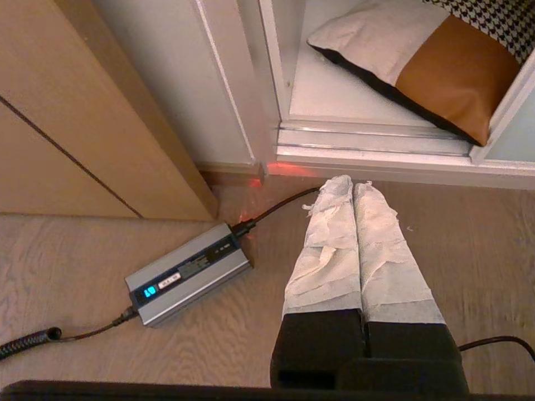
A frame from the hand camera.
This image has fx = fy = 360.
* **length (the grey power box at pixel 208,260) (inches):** 8.4
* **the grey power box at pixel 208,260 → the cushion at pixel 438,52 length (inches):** 22.8
